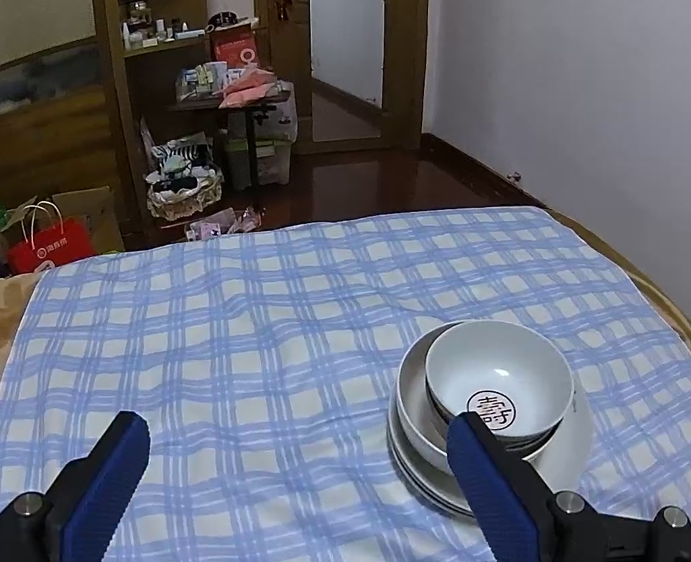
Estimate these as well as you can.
(1) Is the point at x=441, y=113 more distant from the camera than 170cm?
Solution: Yes.
(2) Is it the point at x=513, y=345 or the point at x=393, y=181 that's closer to the camera?
Solution: The point at x=513, y=345.
(3) Tell me if the point at x=34, y=229 is nearer to the camera than 40cm.
Solution: No.
(4) Which object lies further away from the lens, the point at x=543, y=273 or the point at x=197, y=13?
Solution: The point at x=197, y=13.
